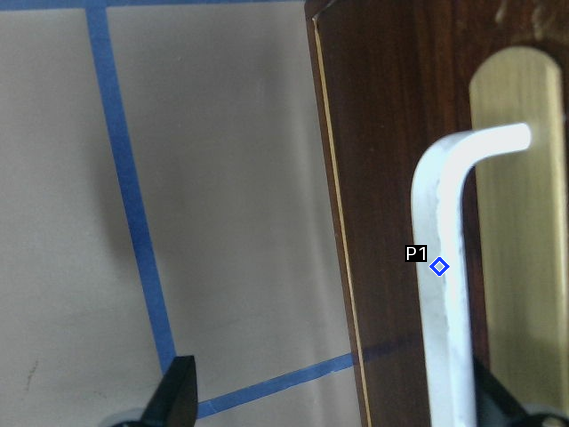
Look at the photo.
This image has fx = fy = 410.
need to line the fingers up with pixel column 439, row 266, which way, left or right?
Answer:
right
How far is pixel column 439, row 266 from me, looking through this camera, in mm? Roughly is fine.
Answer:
121 mm
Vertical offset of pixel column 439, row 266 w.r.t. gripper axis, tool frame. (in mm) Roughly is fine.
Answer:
47 mm up
